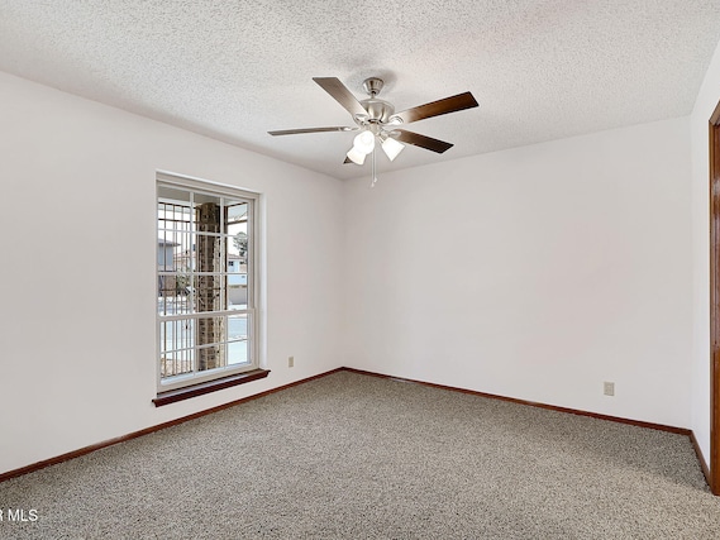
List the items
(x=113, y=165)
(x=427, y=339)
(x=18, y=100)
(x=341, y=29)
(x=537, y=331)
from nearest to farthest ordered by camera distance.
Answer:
(x=341, y=29), (x=18, y=100), (x=113, y=165), (x=537, y=331), (x=427, y=339)

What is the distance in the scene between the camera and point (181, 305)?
354cm

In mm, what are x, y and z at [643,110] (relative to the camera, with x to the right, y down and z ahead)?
(2111, -1188, 3006)

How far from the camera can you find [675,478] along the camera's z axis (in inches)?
96.4

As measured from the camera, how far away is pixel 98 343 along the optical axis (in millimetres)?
2816

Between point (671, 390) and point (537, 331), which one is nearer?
point (671, 390)

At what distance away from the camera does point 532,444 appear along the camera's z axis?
2.93 meters

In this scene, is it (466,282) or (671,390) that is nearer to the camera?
(671,390)

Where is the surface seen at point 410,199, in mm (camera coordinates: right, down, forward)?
(578, -812, 4583)

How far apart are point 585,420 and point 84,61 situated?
174 inches

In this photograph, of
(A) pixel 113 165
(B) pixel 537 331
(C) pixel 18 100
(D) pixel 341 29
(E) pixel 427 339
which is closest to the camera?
(D) pixel 341 29

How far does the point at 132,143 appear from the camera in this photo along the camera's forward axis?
303 cm

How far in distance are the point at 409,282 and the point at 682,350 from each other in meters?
2.48

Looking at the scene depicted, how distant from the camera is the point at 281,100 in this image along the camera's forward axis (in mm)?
2797

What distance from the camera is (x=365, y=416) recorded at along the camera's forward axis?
350 cm

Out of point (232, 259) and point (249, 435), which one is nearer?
point (249, 435)

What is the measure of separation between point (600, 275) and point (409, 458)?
7.36 feet

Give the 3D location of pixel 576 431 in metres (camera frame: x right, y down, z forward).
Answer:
(1.69, 1.27, 3.15)

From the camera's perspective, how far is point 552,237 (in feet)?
12.1

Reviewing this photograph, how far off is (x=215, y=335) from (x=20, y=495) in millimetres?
1802

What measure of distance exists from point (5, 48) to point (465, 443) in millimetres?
3763

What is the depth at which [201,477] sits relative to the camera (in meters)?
2.45

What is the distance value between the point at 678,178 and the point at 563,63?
1587 mm
